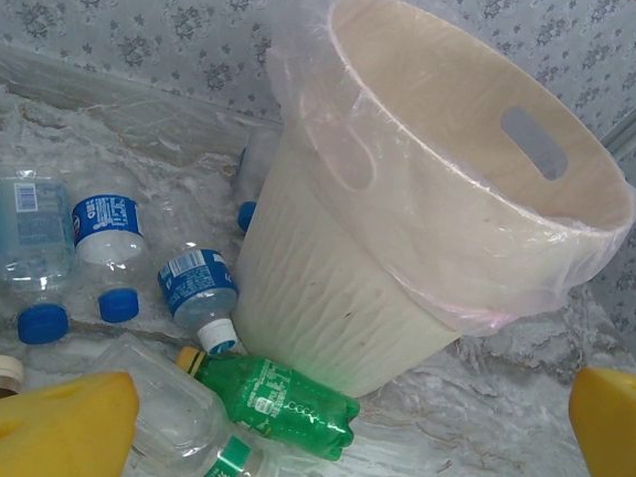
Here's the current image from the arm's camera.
(1) Compute the distance along the gripper's forward axis from the finger tips to the green label @ x=231, y=460.
Solution: 0.146 m forward.
(2) Determine whether the bottle @ x=265, y=396 is within 0.1 m of the end-effector fingertips. Return a boolean.
Solution: false
(3) What's the left-right separation from the fingertips to the green label @ x=231, y=460?
Solution: About 0.088 m to the left.
(4) Point the gripper at the green label @ x=231, y=460: going by the camera picture, up or down?
Solution: Down, in its own frame.
